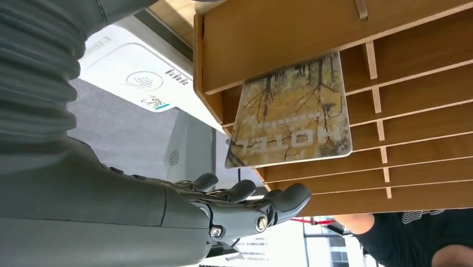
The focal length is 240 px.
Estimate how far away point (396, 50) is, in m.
0.125
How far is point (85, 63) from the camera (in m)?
0.182
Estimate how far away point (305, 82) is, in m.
0.118
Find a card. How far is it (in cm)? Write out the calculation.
Pixel: (290, 111)
Edges: (236, 117), (345, 103)
Apparent size = sqrt((345 - 236)^2 + (117 - 103)^2) = 110 px
Physical size: about 5.3 cm
Depth = focal length * physical size / apparent size = 240 * 5.3 / 110 = 11.6 cm
